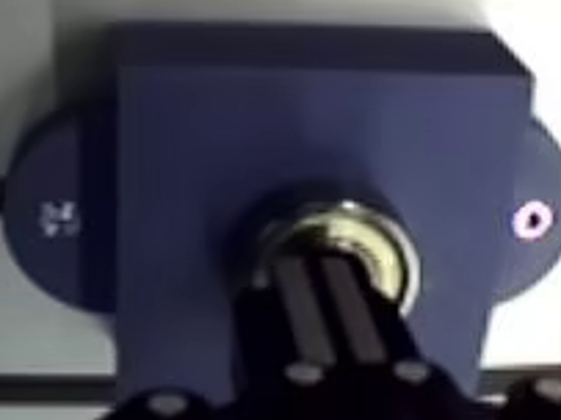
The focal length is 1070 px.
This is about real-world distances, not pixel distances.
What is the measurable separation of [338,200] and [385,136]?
0.014 m

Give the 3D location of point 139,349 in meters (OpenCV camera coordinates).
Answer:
(-0.026, 0.026, 0.197)

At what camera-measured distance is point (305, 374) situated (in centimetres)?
13.8

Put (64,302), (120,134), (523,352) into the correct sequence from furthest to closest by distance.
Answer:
1. (523,352)
2. (64,302)
3. (120,134)

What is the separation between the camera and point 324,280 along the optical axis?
168 millimetres

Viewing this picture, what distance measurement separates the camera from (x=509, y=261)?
0.216m

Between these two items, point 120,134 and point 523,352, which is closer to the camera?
point 120,134

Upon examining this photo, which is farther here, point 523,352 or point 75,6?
point 523,352

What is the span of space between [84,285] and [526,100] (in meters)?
0.091

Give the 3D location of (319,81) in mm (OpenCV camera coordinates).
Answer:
(7, -22, 181)

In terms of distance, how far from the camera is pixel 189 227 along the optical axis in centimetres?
18.9

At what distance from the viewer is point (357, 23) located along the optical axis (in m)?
0.201

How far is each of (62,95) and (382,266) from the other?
70 millimetres

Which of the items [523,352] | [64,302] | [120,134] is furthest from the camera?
[523,352]

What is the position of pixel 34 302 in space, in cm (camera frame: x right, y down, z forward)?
(-5.3, 2.0, 22.3)

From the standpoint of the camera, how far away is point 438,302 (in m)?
0.202

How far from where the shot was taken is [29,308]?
224 millimetres

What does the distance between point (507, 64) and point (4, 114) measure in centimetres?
9.6

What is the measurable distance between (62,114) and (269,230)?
0.045 m

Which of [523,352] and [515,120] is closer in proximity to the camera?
[515,120]

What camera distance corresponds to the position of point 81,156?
194mm

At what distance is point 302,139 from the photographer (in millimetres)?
185

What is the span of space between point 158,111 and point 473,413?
78 mm
